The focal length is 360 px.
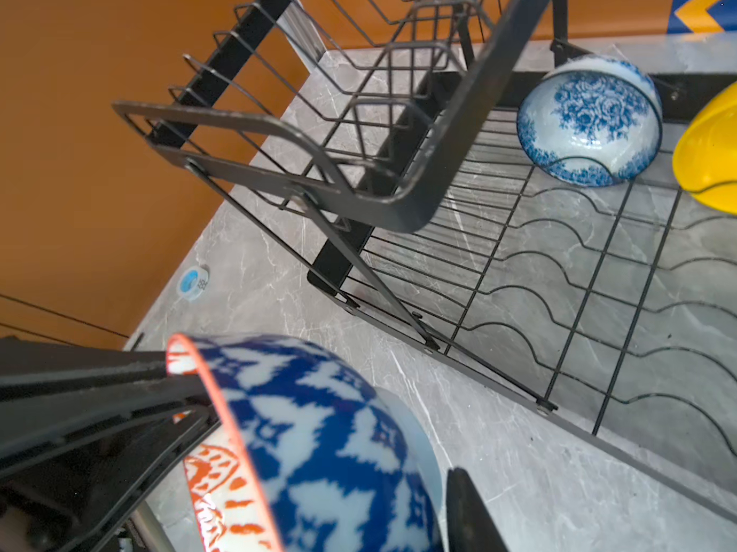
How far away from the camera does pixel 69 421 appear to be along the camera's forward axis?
0.108m

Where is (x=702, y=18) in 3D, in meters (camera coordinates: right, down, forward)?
(0.372, -0.268, 0.366)

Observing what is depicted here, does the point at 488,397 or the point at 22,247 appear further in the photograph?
the point at 22,247

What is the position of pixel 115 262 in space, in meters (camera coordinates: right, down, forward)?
(-0.387, -0.019, 0.601)

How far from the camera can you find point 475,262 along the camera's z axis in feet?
1.206

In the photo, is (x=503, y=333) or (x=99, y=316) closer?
(x=503, y=333)

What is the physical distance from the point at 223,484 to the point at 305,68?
2.562ft

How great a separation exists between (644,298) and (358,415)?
30.1 centimetres

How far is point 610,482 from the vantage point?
242 mm

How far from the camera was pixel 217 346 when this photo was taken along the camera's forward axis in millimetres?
89

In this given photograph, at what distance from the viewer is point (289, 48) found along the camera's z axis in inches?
29.26

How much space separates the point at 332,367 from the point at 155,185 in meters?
0.639

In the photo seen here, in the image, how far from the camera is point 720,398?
228 millimetres

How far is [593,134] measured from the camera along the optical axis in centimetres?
33.1

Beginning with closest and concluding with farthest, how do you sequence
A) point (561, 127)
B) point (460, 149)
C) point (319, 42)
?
point (460, 149) → point (561, 127) → point (319, 42)

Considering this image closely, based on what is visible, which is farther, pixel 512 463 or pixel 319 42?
pixel 319 42

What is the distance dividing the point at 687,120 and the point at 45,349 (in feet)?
1.496

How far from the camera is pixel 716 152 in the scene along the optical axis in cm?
25.6

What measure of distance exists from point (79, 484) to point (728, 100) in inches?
15.26

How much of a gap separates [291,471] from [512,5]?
15.3 centimetres

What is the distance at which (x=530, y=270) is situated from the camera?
1.095ft

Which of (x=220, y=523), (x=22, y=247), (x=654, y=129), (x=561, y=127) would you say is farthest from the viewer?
(x=22, y=247)

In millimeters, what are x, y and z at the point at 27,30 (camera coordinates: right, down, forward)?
(-412, -280, 487)
